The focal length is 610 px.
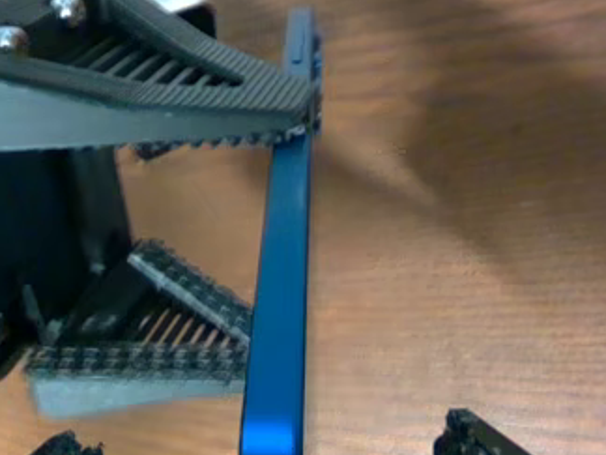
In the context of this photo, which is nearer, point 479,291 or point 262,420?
point 262,420

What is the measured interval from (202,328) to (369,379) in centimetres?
12.4

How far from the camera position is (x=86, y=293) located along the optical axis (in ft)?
0.624

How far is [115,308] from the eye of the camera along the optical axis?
0.611 ft

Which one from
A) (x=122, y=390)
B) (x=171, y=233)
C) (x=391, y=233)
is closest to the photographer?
(x=122, y=390)

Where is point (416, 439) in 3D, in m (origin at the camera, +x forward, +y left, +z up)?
(0.272, -0.050, -0.095)

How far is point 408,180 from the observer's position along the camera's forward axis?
30.4 centimetres

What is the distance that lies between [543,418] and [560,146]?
11.6 cm

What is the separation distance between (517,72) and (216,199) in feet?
0.551

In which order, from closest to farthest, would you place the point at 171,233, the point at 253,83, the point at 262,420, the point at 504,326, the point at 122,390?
the point at 262,420 < the point at 253,83 < the point at 122,390 < the point at 504,326 < the point at 171,233

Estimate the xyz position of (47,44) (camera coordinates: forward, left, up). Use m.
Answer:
(0.129, 0.056, 0.040)

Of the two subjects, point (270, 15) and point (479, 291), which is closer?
point (479, 291)

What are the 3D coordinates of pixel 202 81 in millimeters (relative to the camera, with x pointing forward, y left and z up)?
(130, 22, 31)

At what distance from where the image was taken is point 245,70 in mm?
131

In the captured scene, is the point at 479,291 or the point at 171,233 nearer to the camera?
the point at 479,291

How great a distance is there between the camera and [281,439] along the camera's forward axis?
0.072 m

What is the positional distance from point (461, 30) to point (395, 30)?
0.034 meters

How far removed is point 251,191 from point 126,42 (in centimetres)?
20.2

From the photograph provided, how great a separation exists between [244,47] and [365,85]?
0.086 metres

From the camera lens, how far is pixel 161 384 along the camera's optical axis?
16.2 centimetres

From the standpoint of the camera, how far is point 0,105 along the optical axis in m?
0.111

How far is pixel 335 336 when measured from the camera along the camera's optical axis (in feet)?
0.983

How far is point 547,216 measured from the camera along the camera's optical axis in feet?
0.898
